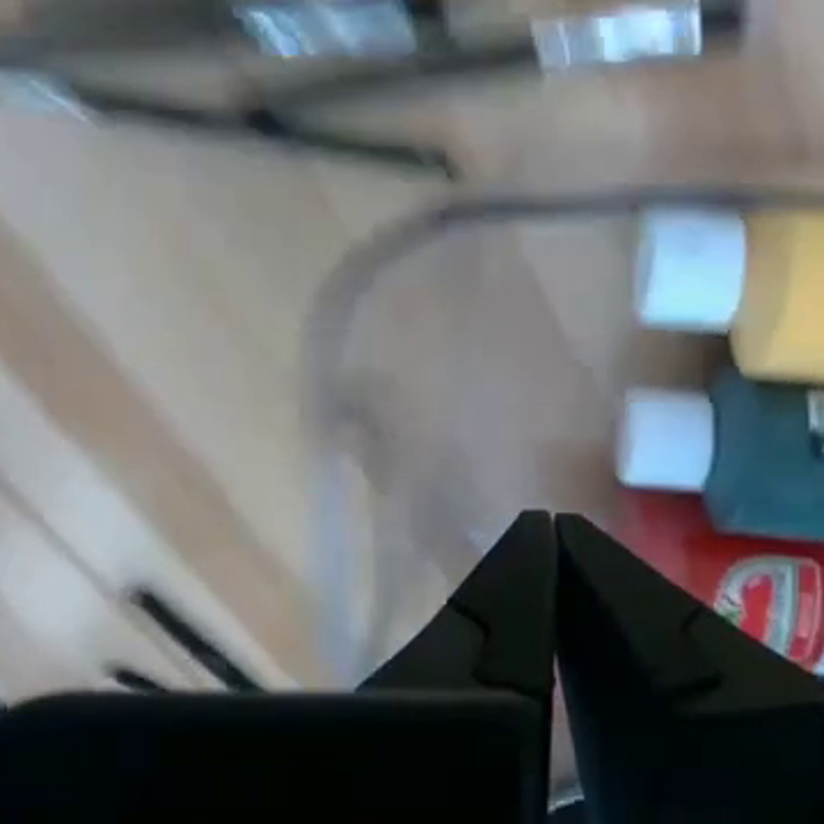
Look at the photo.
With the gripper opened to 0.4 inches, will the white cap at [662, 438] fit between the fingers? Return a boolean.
false

